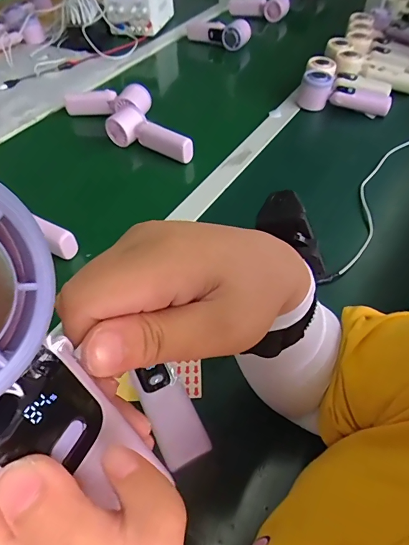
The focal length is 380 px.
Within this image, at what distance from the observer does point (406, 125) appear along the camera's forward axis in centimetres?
70.4

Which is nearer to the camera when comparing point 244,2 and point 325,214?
point 325,214

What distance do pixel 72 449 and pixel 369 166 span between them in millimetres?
741

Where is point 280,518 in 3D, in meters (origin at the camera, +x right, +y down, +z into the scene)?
(0.053, 0.169, 0.262)

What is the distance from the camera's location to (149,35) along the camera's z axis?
1.035 meters

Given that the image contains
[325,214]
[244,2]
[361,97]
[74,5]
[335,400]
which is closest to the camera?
[335,400]

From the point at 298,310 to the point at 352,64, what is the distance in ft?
2.330

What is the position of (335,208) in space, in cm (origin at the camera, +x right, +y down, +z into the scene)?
(27.4, -13.4, 79.9)

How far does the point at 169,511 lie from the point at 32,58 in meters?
1.110

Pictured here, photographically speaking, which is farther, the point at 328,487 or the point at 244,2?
the point at 244,2

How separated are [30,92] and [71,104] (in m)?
0.181

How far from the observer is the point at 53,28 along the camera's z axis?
1.045 meters

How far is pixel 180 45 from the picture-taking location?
42.85 inches

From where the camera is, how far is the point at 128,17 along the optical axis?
39.67 inches

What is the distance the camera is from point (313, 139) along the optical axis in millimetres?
708

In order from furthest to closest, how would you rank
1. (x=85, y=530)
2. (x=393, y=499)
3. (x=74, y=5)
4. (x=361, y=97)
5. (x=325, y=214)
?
(x=74, y=5) → (x=325, y=214) → (x=361, y=97) → (x=393, y=499) → (x=85, y=530)

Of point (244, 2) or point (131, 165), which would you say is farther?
point (244, 2)

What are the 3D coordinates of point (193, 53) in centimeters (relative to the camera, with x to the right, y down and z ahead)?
(-3.1, -61.5, 107.1)

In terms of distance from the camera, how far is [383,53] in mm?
792

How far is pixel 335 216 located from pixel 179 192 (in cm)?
35.0

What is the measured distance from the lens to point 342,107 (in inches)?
28.19

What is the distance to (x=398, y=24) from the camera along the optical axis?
0.874 m
